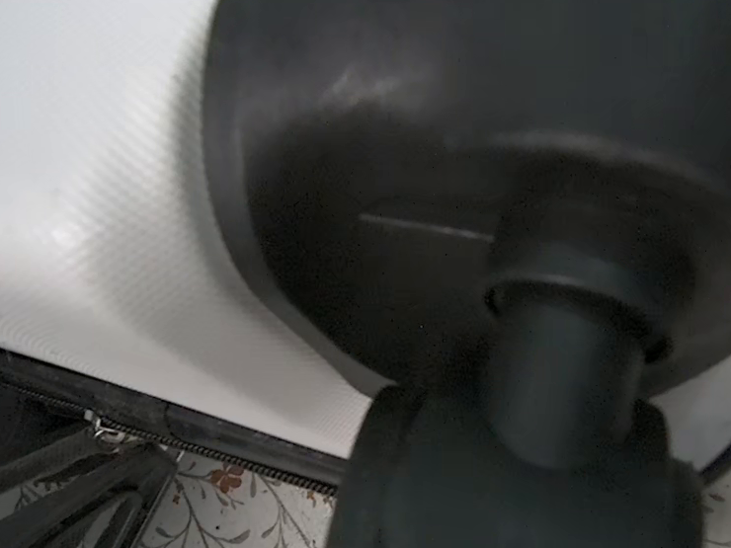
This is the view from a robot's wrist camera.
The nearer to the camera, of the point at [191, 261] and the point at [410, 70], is the point at [410, 70].
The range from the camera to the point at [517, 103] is six centimetres.
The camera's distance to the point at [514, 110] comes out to six centimetres.
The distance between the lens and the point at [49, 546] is nineteen centimetres.
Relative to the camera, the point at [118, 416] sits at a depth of twenty centimetres.
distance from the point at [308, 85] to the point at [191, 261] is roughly three centimetres
